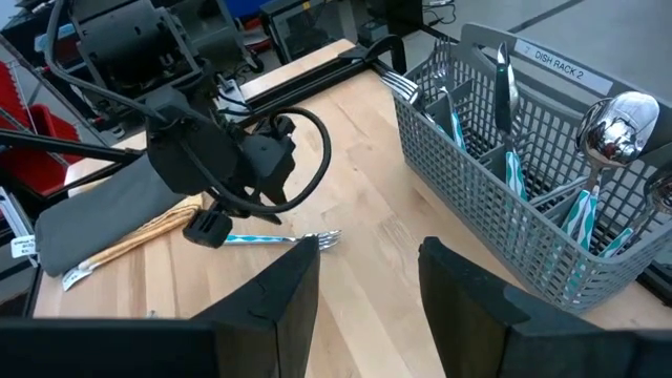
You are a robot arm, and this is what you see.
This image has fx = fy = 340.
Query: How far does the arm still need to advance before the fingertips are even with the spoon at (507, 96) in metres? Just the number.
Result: 0.267
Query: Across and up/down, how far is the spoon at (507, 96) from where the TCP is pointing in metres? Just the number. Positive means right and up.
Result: [0.165, 0.025]
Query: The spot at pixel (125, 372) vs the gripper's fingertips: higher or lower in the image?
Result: lower
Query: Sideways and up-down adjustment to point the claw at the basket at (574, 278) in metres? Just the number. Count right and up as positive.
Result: [0.189, -0.113]
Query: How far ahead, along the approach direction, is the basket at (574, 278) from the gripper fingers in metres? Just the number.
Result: 0.144
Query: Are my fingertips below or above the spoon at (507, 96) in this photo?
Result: below
